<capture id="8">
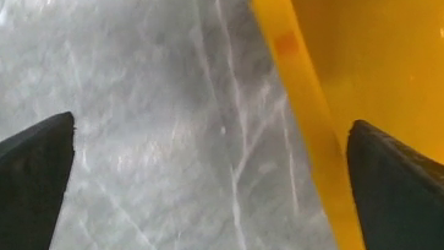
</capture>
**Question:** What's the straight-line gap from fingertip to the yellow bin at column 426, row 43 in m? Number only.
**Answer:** 0.126

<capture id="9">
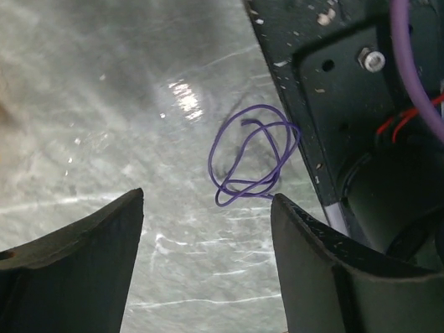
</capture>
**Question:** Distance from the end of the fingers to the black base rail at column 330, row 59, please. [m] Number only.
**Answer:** 0.096

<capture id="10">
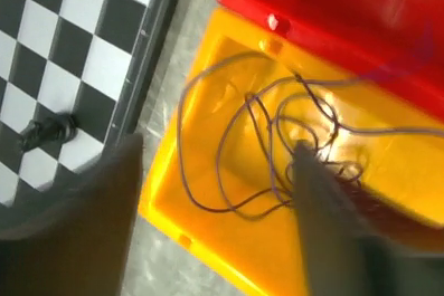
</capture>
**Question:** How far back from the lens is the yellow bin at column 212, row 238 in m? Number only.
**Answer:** 0.227

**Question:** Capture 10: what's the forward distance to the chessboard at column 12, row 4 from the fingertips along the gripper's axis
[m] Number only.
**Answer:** 0.187

